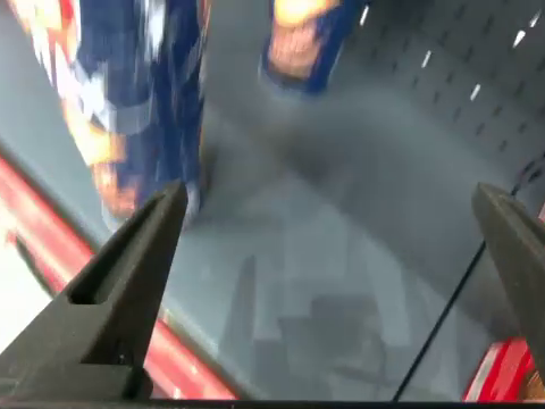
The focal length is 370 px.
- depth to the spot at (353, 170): 29.8 centimeters
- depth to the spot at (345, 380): 23.3 centimeters
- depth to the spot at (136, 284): 8.6 centimeters
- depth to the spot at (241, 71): 34.2 centimeters
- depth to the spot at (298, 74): 32.5 centimeters
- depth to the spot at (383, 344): 24.6 centimeters
